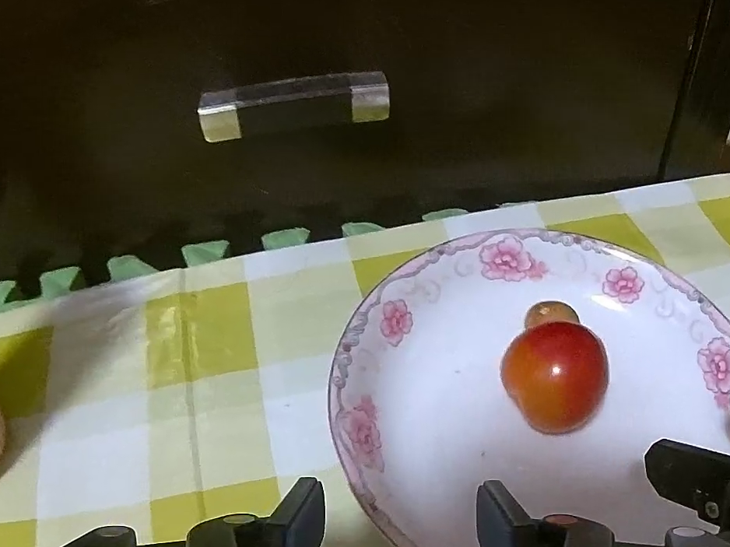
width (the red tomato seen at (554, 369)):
4.0 centimeters
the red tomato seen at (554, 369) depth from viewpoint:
21.0 centimeters
